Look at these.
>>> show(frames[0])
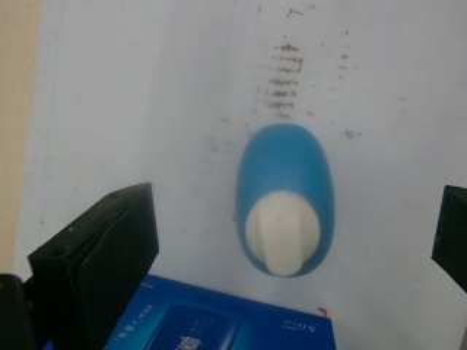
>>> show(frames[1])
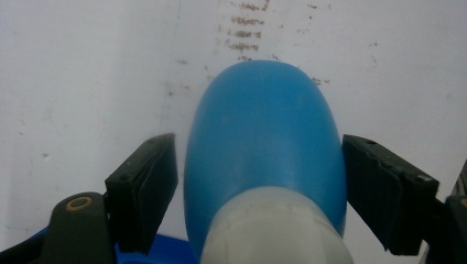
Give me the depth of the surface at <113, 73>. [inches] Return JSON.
{"answer_in": 8.9}
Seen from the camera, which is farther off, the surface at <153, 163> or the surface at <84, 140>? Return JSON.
{"answer": "surface at <84, 140>"}
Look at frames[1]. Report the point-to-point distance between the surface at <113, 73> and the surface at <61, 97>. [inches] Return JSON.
{"answer_in": 2.3}
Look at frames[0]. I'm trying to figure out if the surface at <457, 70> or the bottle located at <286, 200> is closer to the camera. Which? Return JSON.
{"answer": "bottle located at <286, 200>"}
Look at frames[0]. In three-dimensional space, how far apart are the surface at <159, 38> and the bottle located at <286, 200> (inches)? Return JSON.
{"answer_in": 10.3}
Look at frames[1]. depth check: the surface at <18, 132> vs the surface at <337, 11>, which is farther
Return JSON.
{"answer": "surface at <18, 132>"}
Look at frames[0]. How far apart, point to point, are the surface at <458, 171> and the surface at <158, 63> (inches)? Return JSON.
{"answer_in": 12.6}
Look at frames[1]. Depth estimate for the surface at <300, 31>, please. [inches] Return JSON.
{"answer_in": 8.4}
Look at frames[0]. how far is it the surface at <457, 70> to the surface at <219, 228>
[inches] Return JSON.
{"answer_in": 11.1}
